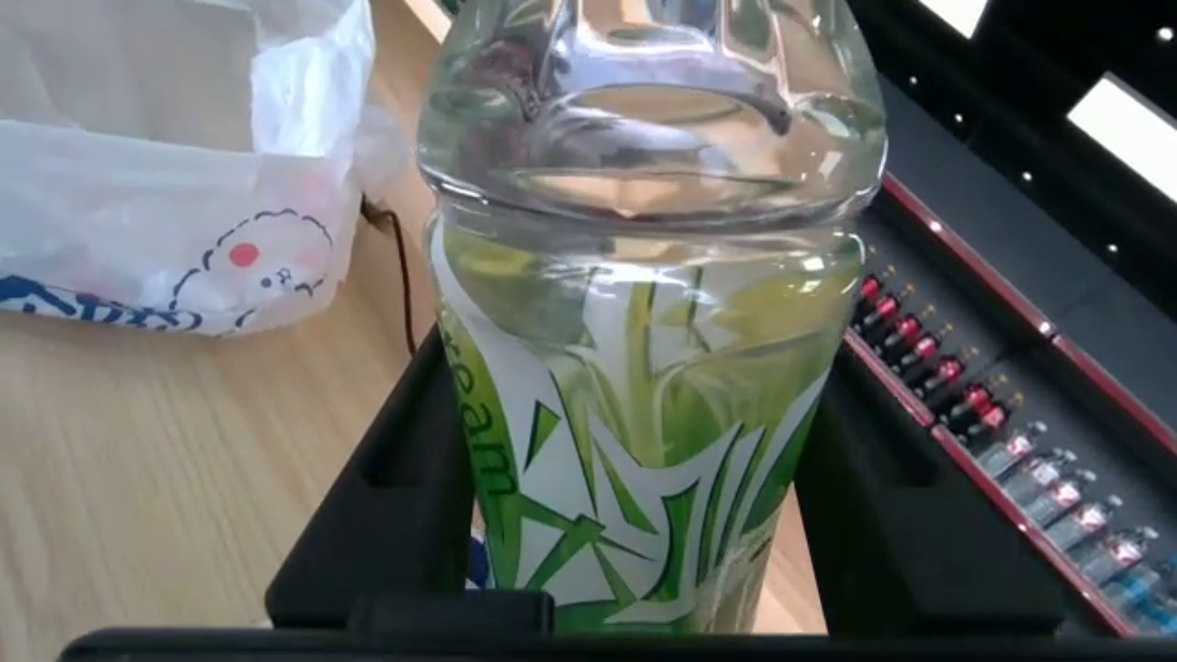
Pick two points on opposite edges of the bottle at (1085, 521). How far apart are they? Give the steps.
True size ≈ 20.2 cm
Edge pixels: (1052, 542), (1121, 500)
Apparent size = √((1121 − 1052)² + (542 − 500)²) = 81 px
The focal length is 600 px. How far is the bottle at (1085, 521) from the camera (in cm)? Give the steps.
Distance = focal length × true size / apparent size = 600 × 20.2 / 81 = 149.6 cm
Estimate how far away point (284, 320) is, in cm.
30.6
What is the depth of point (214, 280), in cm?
26.1
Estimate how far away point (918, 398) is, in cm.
176.6
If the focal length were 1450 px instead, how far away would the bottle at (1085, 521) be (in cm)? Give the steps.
Distance = focal length × true size / apparent size = 1450 × 20.2 / 81 = 361.6 cm
